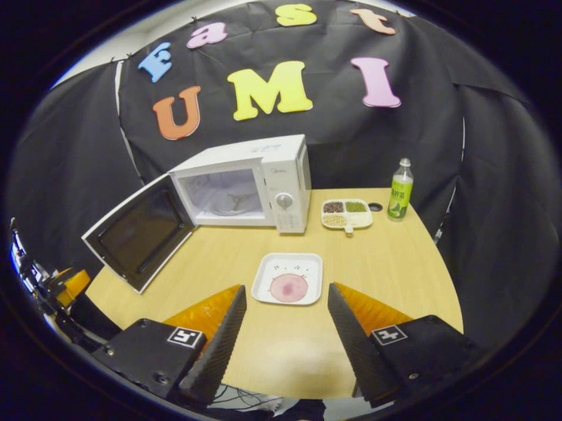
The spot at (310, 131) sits 28.4 inches from the camera.
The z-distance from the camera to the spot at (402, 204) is 18.2 inches.
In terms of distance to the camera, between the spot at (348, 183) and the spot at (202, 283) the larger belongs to the spot at (348, 183).
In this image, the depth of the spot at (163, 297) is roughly 15.1 inches.
